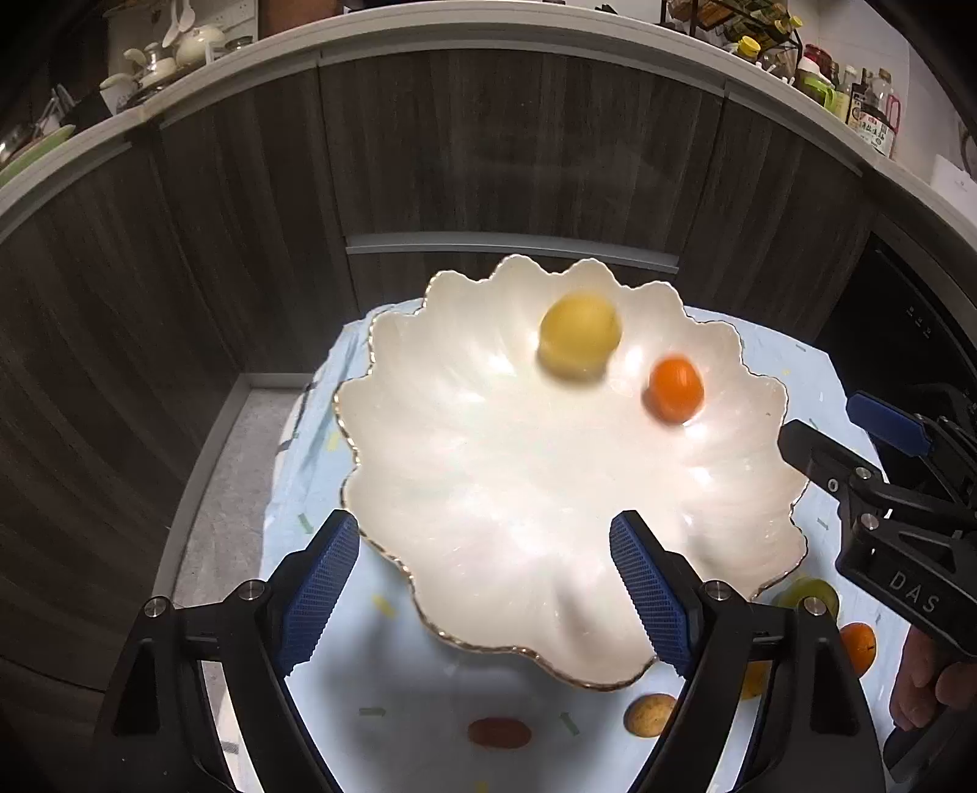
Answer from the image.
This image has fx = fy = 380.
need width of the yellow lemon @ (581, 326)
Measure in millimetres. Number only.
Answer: 55
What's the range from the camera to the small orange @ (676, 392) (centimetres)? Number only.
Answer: 22.6
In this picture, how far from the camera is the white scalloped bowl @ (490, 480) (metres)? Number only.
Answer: 0.229
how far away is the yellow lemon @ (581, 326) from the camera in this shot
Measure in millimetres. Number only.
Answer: 248
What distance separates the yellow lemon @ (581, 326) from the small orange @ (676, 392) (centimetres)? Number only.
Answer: 8.0
